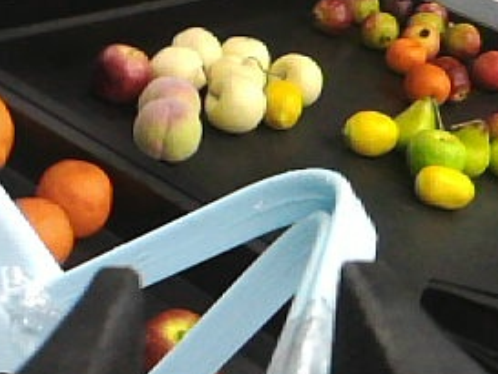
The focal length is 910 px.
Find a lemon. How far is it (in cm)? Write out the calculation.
Position in the image: (369, 130)
Opposite edges: (343, 133), (398, 133)
Size in the image = 398 - 343 = 55 px
Real size: about 7.7 cm
Depth = focal length * real size / size in the image = 910 * 7.7 / 55 = 127.4 cm
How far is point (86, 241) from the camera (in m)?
0.91
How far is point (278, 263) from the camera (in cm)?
22.9
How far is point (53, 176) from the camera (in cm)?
88.8
